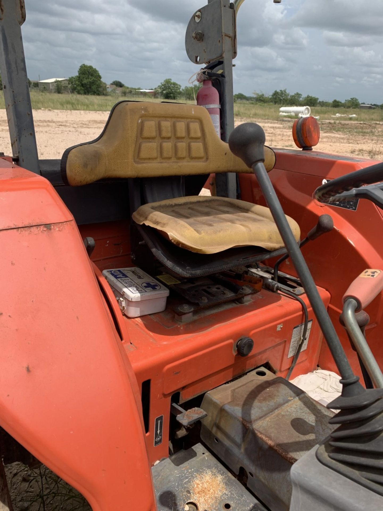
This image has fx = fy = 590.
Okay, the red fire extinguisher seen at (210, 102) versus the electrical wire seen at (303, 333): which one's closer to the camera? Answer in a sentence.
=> Looking at the red fire extinguisher seen at (210, 102) and the electrical wire seen at (303, 333), the camera sits closer to the electrical wire.
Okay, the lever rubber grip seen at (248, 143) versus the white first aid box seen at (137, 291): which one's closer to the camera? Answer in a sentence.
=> Looking at the lever rubber grip seen at (248, 143) and the white first aid box seen at (137, 291), the camera sits closer to the lever rubber grip.
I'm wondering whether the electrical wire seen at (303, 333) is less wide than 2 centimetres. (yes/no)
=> yes
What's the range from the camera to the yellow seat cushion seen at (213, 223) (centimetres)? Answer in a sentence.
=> The yellow seat cushion seen at (213, 223) has a depth from the camera of 151.8 centimetres.
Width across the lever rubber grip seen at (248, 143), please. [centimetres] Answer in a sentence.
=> The width of the lever rubber grip seen at (248, 143) is 5.9 centimetres.
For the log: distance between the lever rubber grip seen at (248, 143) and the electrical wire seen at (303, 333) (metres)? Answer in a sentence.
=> The real-world distance between the lever rubber grip seen at (248, 143) and the electrical wire seen at (303, 333) is approximately 0.755 metres.
